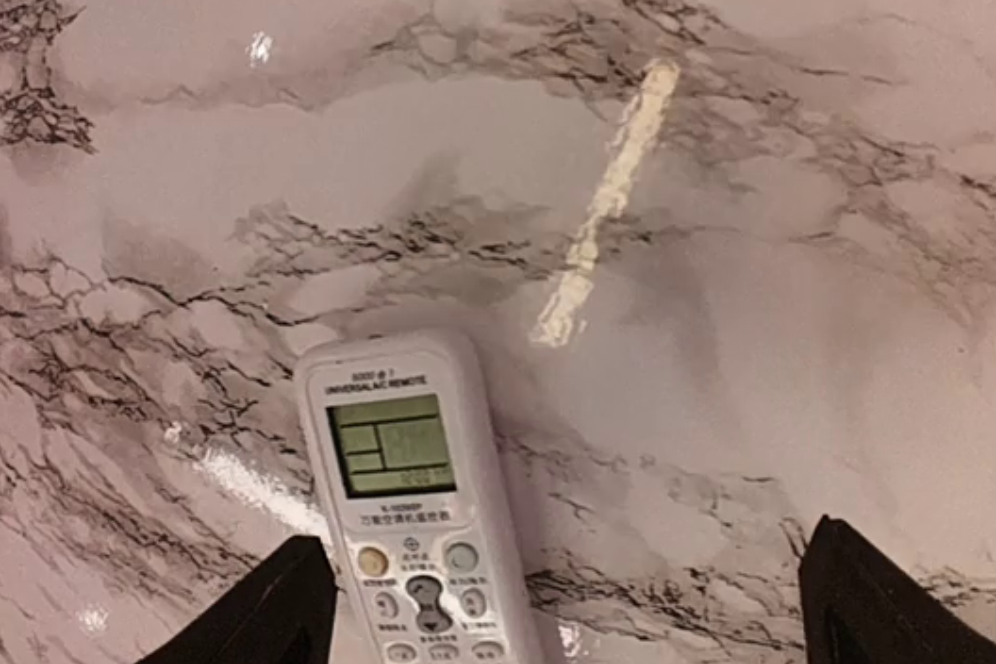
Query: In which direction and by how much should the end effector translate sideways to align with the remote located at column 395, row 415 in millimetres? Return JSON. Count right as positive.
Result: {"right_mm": -41}
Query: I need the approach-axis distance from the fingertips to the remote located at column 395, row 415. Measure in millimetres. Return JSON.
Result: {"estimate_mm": 57}
